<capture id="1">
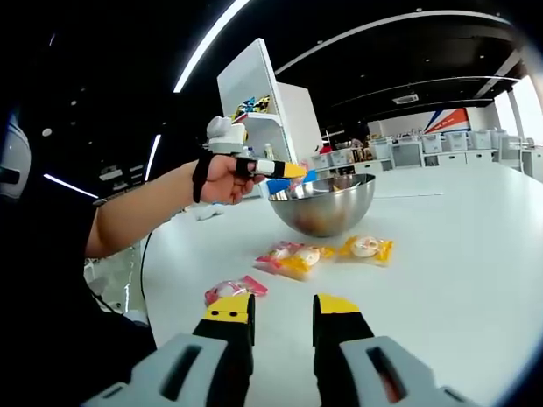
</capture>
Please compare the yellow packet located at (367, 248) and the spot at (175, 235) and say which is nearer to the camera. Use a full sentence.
Depth-wise, of the yellow packet located at (367, 248) and the spot at (175, 235), the nearer is the yellow packet located at (367, 248).
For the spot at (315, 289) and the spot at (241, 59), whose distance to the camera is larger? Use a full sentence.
Of the spot at (315, 289) and the spot at (241, 59), the camera is farther from the spot at (241, 59).
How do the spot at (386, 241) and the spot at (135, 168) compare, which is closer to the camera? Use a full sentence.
Of the spot at (386, 241) and the spot at (135, 168), the one in front from the camera's view is the spot at (386, 241).
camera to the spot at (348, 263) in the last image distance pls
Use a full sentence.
The z-distance from the camera to the spot at (348, 263) in the last image is 8 inches.
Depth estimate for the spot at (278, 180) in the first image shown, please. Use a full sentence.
The range from the camera to the spot at (278, 180) in the first image shown is 41 inches.
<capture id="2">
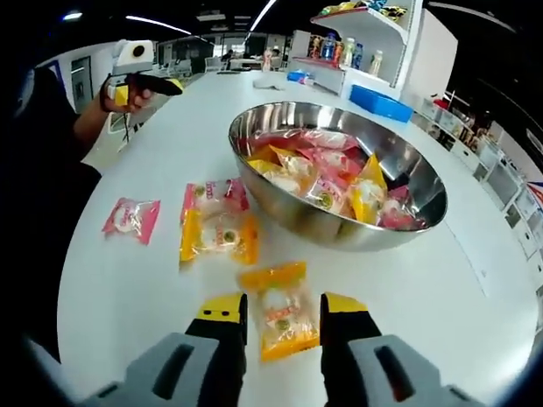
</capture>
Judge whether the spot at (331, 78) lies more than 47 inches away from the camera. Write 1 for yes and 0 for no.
0
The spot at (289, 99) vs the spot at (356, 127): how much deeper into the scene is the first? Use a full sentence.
The depth of the spot at (289, 99) exceeds that of the spot at (356, 127) by 13 inches.
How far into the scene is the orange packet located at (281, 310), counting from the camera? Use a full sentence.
The orange packet located at (281, 310) appears at a camera distance of 4 inches.
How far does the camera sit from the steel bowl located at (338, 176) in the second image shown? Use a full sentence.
The distance between the lens and the steel bowl located at (338, 176) in the second image shown is 6 inches.
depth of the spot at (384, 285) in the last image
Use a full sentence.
The camera is separated from the spot at (384, 285) in the last image by 6 inches.
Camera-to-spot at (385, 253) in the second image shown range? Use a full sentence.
Along the camera's viewing axis, the spot at (385, 253) in the second image shown is 7 inches out.
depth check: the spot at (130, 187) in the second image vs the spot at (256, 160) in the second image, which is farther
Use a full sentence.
Of the spot at (130, 187) in the second image and the spot at (256, 160) in the second image, the one sitting further away is the spot at (130, 187) in the second image.
